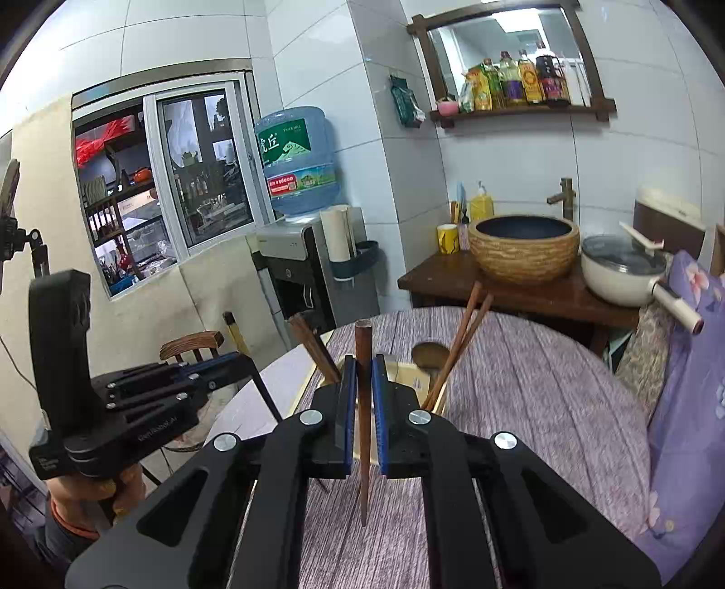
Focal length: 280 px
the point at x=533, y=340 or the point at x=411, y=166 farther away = the point at x=411, y=166
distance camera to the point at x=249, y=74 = 86.8 centimetres
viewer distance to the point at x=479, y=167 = 100.7 centimetres
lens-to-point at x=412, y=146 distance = 93.2 centimetres
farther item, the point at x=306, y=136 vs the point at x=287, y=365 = the point at x=306, y=136
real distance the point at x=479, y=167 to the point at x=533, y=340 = 80.2 centimetres
